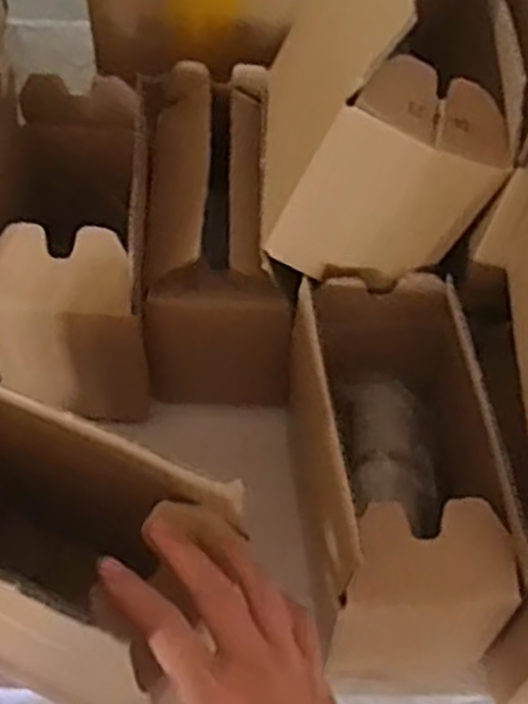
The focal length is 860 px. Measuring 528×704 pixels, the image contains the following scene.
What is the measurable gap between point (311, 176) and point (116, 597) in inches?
9.32

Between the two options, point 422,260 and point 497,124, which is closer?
point 497,124

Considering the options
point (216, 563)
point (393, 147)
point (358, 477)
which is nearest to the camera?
point (216, 563)

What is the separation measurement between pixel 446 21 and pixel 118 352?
11.30 inches

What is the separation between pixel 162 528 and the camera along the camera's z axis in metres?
0.397

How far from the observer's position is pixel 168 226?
0.555 metres

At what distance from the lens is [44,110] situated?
1.977ft

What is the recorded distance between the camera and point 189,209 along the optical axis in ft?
1.806

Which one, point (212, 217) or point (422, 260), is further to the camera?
point (212, 217)

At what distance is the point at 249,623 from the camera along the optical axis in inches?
14.58

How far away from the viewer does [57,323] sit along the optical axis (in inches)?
20.89

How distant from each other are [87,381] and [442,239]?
0.244 meters

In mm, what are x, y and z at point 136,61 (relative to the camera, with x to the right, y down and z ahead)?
(-99, -225, 682)

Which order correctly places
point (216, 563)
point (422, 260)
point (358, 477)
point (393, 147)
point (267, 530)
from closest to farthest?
point (216, 563) → point (393, 147) → point (422, 260) → point (358, 477) → point (267, 530)

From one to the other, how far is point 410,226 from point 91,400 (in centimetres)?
24.6

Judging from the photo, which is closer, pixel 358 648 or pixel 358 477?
pixel 358 648

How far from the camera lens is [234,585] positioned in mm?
383

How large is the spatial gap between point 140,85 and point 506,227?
26.8 cm

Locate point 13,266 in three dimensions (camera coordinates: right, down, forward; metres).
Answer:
(-0.149, -0.051, 0.512)

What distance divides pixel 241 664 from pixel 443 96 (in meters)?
0.290

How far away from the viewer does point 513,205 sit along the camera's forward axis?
46.7 centimetres

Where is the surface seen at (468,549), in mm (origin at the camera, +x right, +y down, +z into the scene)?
(102, 99, 429)

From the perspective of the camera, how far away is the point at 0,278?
20.27 inches
